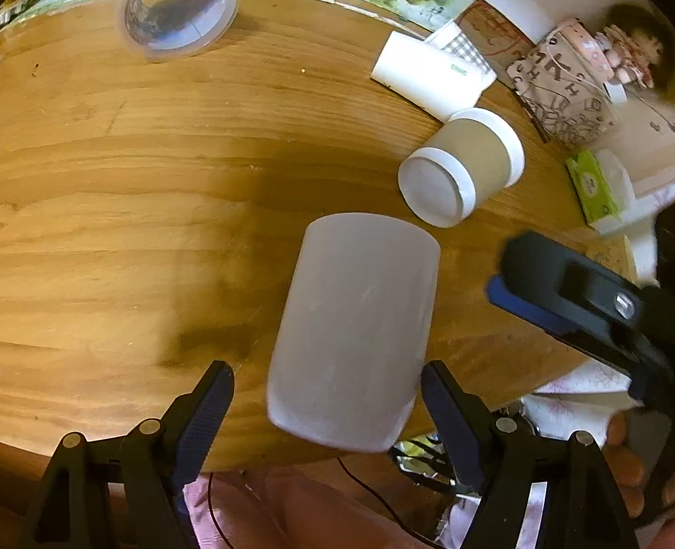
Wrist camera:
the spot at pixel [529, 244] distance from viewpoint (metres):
0.070
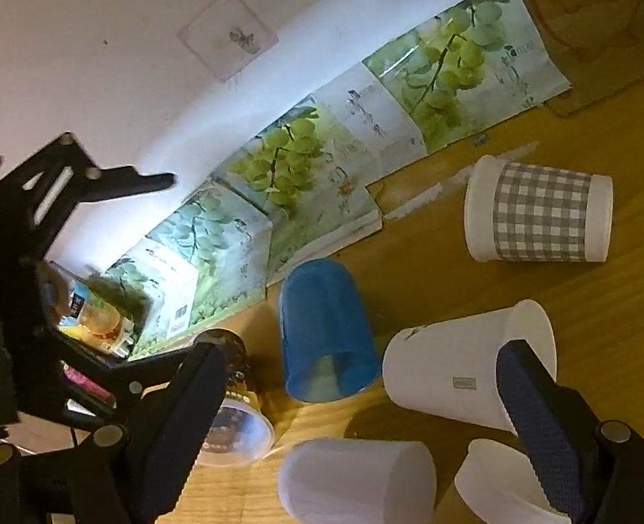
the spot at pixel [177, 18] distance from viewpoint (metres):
0.316
